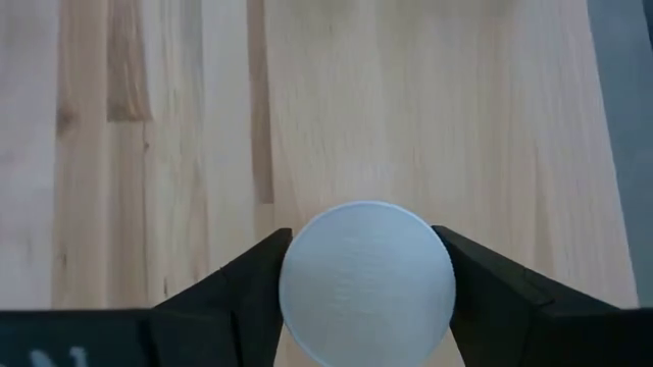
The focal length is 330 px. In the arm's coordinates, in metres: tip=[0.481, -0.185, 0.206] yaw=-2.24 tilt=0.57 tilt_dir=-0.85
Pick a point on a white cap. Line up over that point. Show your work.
White cap: at (301, 281)
Where the gripper would land: (361, 241)
Error right in the image ≈ -0.021 m
Error up in the image ≈ -0.011 m
Image right, in the arm's axes = (cos(yaw), sin(yaw)) = (cos(-2.24), sin(-2.24)) = (-0.620, -0.784)
Image up, in the arm's axes = (-sin(yaw), cos(yaw)) = (0.784, -0.620)
Move = error right * image right + error up * image up = -0.021 * (-0.620, -0.784) + (-0.011) * (0.784, -0.620) = (0.004, 0.023) m
Target = tip + move = (0.481, -0.185) + (0.004, 0.023) = (0.485, -0.162) m
Distance to move = sqrt(0.004^2 + 0.023^2) = 0.023 m
Lined up before the move (within 0.02 m)? 0.023 >= 0.02, so no
